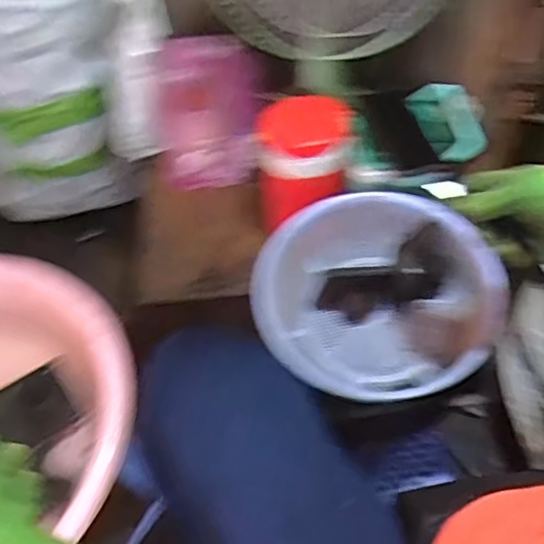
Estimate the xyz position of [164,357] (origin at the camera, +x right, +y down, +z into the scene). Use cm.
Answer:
(-14.5, 11.6, 78.5)

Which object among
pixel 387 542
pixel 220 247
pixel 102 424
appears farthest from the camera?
pixel 220 247

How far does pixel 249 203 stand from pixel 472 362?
40.2cm

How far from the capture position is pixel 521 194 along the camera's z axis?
1.553ft

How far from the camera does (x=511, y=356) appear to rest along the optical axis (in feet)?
3.219

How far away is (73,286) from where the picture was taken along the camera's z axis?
0.703 m

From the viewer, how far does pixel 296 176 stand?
767 millimetres

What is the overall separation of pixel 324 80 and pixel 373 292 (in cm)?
46.4

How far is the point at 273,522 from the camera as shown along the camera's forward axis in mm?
732

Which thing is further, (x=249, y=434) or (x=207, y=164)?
(x=207, y=164)

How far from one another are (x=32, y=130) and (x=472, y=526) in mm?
1214

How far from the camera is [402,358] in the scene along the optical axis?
0.695m

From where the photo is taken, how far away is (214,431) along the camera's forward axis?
0.771 m

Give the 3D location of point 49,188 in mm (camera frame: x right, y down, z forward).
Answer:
(-542, -203, 1408)

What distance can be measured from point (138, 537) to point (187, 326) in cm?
27.1

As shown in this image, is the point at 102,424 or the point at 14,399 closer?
the point at 102,424

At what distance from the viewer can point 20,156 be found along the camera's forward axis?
133.9 centimetres

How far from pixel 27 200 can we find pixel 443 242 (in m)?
1.105

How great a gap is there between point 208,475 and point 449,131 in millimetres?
543

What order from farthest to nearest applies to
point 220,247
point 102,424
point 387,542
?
point 220,247, point 387,542, point 102,424

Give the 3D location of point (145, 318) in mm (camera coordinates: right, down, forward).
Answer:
(-175, 64, 801)

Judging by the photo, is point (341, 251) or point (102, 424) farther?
point (341, 251)

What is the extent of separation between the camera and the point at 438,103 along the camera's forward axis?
0.769 meters
